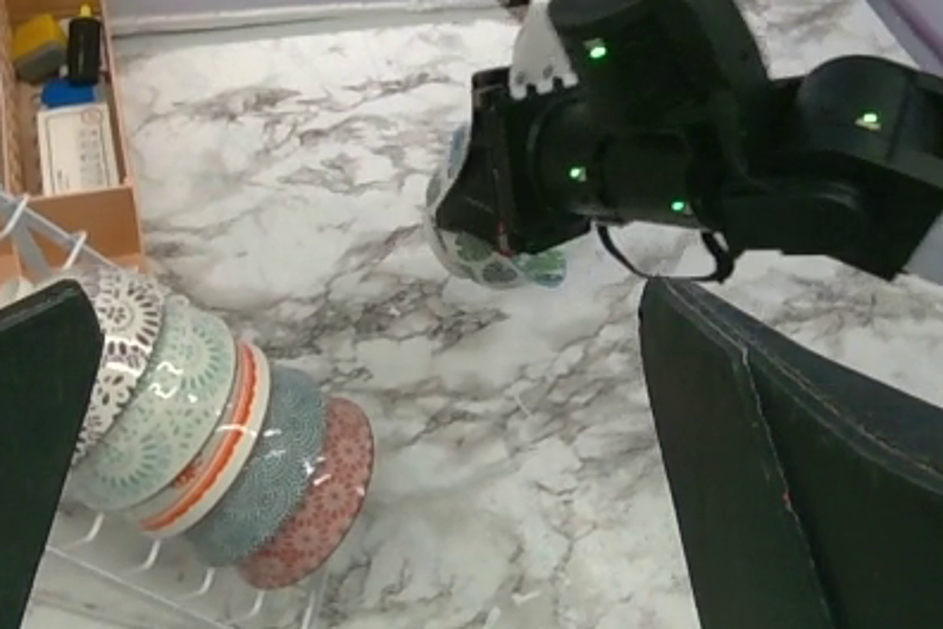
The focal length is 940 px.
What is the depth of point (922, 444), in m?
0.08
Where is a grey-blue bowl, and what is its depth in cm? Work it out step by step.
Position in the image: (270, 489)
Opposite edges: (220, 565), (313, 382)
Span in the image = √((313 − 220)² + (565 − 382)²) = 205 px
True span ≈ 10.5 cm
Distance from the camera = focal length × true span / span in the image = 940 × 10.5 / 205 = 48.1 cm
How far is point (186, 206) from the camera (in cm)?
74.9
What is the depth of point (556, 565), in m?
0.62
